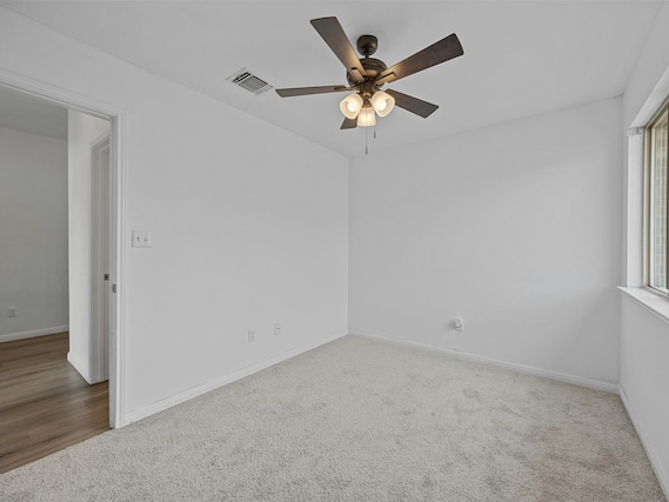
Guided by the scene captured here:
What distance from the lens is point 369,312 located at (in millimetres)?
4257

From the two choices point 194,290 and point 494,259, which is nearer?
point 194,290

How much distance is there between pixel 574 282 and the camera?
9.26ft

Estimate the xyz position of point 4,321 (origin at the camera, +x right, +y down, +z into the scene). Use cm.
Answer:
(-411, 88, 411)

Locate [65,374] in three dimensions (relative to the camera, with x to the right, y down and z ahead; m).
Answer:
(-2.54, 1.17, 3.10)

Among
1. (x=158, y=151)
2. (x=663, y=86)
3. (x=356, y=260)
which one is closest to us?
(x=663, y=86)

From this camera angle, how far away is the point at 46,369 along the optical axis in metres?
3.21

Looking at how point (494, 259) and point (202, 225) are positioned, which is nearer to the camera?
point (202, 225)

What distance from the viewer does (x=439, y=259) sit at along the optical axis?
12.0ft

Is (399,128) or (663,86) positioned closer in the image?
(663,86)

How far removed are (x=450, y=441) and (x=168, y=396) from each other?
6.76 ft

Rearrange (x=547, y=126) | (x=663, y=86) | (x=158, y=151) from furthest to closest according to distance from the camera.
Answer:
(x=547, y=126) → (x=158, y=151) → (x=663, y=86)

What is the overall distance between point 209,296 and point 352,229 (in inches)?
87.3

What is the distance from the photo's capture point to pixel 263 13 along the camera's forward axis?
1749 mm

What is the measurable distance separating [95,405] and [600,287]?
4234mm

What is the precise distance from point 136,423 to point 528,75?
3.73 m

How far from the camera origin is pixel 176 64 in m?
2.26

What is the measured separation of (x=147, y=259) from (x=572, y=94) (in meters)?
3.59

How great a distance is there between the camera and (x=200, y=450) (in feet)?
6.37

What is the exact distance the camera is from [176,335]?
2.56 meters

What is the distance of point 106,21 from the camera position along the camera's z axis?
1.84 metres

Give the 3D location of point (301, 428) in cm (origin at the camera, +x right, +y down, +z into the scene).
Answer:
(-22, 119, 215)

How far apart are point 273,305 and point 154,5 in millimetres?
2498
